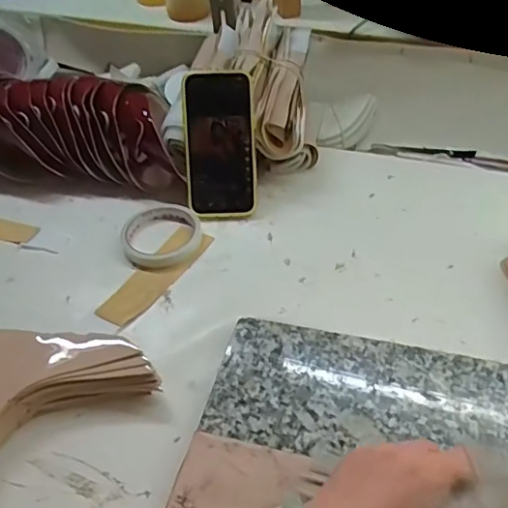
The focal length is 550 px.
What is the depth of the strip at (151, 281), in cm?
59.4
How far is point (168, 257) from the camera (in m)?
0.61
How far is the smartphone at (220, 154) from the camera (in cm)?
63.9
